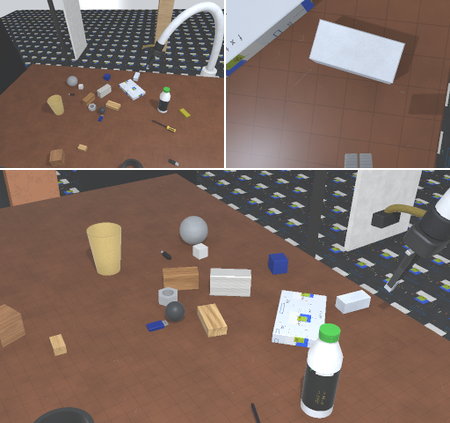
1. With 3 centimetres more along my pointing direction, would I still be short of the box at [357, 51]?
Yes.
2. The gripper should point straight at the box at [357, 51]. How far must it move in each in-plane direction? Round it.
0 centimetres to the left; 5 centimetres up.
